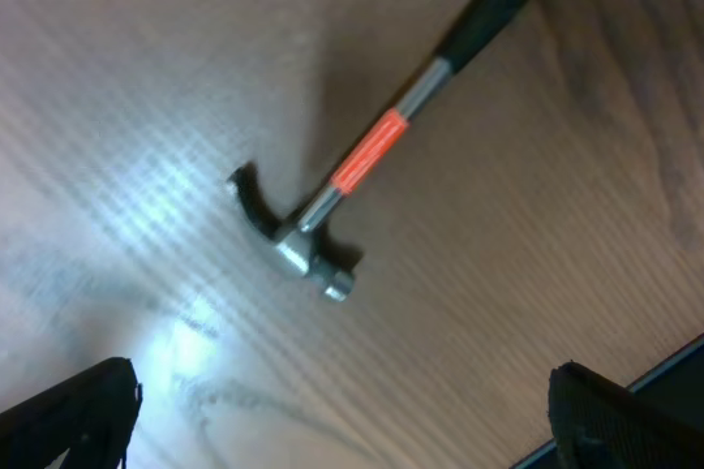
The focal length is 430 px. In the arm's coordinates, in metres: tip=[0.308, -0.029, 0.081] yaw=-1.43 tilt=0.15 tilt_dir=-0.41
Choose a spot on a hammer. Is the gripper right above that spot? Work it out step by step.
Hammer: at (293, 249)
Spot straight below the gripper: (326, 244)
Offset right in the picture ~ -0.013 m
Offset up in the picture ~ 0.003 m
Picture right, in the arm's axes = (cos(yaw), sin(yaw)) = (cos(-1.43), sin(-1.43)) = (0.140, -0.990)
Picture up, in the arm's axes = (-sin(yaw), cos(yaw)) = (0.990, 0.140)
Move = offset right * picture right + offset up * picture up = -0.013 * (0.140, -0.990) + 0.003 * (0.990, 0.140) = (0.001, 0.013) m
Goal = tip + move = (0.308, -0.029) + (0.001, 0.013) = (0.309, -0.016) m
Length of the move = sqrt(0.001**2 + 0.013**2) = 0.013 m
Lined up (within 0.02 m)? 0.013 < 0.02, so yes
